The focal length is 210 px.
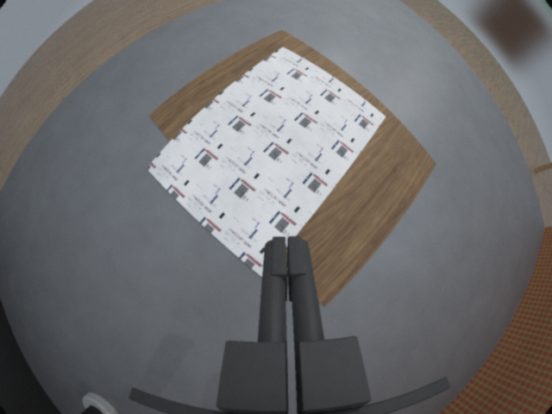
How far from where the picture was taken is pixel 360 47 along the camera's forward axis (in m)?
0.309

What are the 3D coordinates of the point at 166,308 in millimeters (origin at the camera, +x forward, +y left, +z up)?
(226, 141, -131)

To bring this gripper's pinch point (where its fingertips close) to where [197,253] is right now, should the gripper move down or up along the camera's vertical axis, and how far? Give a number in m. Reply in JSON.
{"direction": "down", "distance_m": 0.027}

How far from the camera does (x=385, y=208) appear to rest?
0.259 metres

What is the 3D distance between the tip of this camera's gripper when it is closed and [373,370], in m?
0.268

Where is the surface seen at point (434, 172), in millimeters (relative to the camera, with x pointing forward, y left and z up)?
(275, -259, 56)

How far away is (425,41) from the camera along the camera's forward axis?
0.341 metres

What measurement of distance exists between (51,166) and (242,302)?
0.450m

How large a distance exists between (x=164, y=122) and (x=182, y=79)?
84mm

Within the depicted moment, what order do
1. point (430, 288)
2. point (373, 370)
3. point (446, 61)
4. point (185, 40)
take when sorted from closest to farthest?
1. point (373, 370)
2. point (430, 288)
3. point (185, 40)
4. point (446, 61)

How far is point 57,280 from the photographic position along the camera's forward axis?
213mm

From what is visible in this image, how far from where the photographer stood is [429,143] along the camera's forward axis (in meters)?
0.283

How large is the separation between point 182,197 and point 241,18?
0.382 m

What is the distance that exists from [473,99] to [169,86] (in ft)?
2.246

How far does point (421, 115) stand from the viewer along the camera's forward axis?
291 millimetres

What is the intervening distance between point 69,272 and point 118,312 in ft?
0.407

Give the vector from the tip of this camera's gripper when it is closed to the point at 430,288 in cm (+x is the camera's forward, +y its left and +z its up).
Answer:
(10.8, -23.1, -9.6)

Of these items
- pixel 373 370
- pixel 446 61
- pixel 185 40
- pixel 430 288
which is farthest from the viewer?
pixel 446 61

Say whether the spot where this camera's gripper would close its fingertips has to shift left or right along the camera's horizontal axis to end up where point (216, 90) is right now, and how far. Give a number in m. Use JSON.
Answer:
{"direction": "left", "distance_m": 0.096}

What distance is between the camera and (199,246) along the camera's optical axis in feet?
0.791

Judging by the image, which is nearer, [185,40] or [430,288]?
[430,288]

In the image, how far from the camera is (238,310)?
0.760 ft

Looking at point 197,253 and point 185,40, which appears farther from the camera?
point 185,40

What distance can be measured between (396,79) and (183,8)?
76.27 inches

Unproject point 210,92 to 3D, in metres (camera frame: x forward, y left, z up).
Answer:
(0.272, 0.098, 0.170)

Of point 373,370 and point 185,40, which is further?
point 185,40

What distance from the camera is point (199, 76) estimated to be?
276mm
